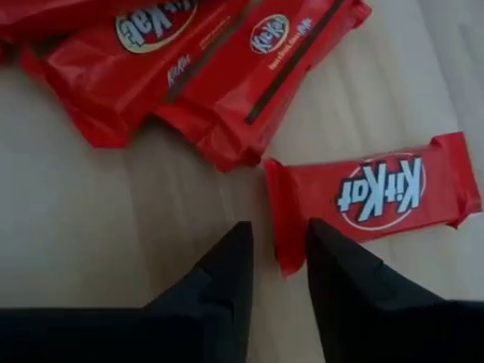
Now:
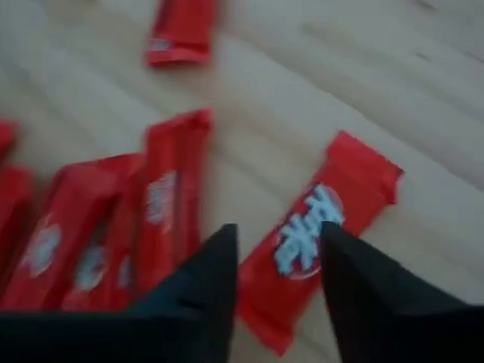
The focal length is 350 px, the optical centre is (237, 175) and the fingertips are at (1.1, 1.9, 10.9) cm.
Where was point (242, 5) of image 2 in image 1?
out of view
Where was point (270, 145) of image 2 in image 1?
[384, 93]
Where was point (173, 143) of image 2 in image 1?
[329, 1]
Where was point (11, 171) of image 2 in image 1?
out of view
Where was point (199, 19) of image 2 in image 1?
out of view
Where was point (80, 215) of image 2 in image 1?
out of view
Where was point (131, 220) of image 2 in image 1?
[225, 27]
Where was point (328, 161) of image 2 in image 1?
[433, 146]
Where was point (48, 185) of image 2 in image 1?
out of view
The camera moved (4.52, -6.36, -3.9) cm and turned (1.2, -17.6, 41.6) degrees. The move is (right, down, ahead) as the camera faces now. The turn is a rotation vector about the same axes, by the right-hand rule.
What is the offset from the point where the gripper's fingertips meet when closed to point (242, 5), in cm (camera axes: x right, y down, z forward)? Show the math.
Match in image 1: out of view, so can't triangulate
Depth by eye ≈ 18.8 cm
Right of the camera = (x − centre x) × depth / focal length = (242 − 237) × 18.8 / 350 = 0.3 cm
Down from the camera = (y − centre y) × depth / focal length = (5 − 175) × 18.8 / 350 = -9.1 cm
From the fingertips = (right, down, depth) − fingertips = (0.3, -9.1, 18.8) − (1.1, 1.9, 10.9) = (-0.8, -11.0, 7.9) cm
Between the fingers? no
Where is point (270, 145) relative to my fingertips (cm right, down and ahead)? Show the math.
Match in image 1: (384, 93)
Lens distortion: small
Corrected for the turn = (384, 93) rotated by (-1.2, 17.6, -41.6) degrees = (409, -41)
Disparity in y = -41 − 145 = -186 px
Pixels from centre = -41 − 175 = -216 px
Depth = (focal length × move down − pixels from centre × move ahead) / disparity = (350 × (-6.36) − (-216) × (-3.9)) / (-186) = (-2226 − 842.4) / (-186) = -3068.4 / (-186) = 16.5 cm
Right of the camera = (x − centre x) × depth / focal length = (270 − 237) × 16.5 / 350 = 1.6 cm
Down from the camera = (y − centre y) × depth / focal length = (145 − 175) × 16.5 / 350 = -1.4 cm
From the fingertips = (right, down, depth) − fingertips = (1.6, -1.4, 16.5) − (1.1, 1.9, 10.9) = (0.5, -3.3, 5.6) cm
Between the fingers? no
